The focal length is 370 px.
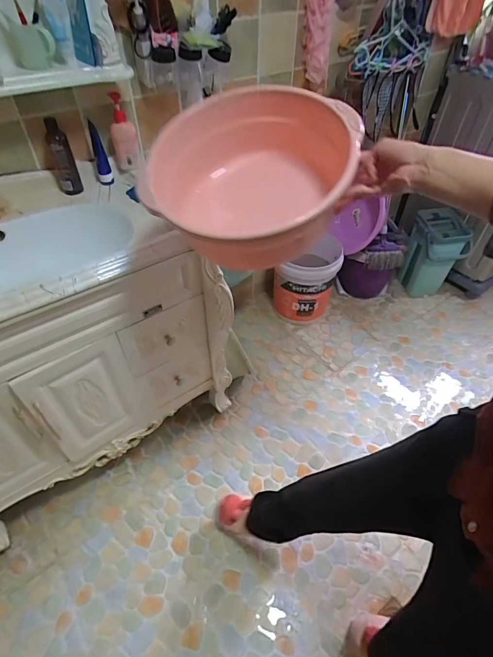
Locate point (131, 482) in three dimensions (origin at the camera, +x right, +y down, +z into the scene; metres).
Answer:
(-0.401, 0.535, 1.286)

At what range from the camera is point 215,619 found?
1.031 meters

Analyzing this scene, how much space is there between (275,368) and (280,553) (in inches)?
28.44

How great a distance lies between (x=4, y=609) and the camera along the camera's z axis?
1.043 m

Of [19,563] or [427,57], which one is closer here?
[19,563]

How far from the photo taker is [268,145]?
0.724 metres

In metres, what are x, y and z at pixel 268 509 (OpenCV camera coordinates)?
(0.050, 0.421, 0.861)

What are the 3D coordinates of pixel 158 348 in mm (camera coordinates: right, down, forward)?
(-245, 55, 1028)

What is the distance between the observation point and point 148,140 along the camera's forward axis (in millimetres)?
1223

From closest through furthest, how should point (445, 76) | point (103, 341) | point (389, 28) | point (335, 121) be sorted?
1. point (335, 121)
2. point (103, 341)
3. point (389, 28)
4. point (445, 76)

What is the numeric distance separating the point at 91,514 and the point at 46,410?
1.710 ft

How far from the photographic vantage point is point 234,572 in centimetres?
110.7

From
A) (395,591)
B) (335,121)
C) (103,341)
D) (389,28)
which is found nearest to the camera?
(335,121)

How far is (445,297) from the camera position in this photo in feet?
6.712

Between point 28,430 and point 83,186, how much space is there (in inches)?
26.42

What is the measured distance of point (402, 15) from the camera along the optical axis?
1.480m

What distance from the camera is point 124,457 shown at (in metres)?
1.346

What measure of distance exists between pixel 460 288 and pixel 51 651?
7.468ft

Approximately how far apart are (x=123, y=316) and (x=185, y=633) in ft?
2.888

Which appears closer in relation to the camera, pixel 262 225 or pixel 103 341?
pixel 262 225

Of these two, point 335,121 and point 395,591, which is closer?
point 335,121

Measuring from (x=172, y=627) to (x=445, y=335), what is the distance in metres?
1.651

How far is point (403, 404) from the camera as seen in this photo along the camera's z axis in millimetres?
1527
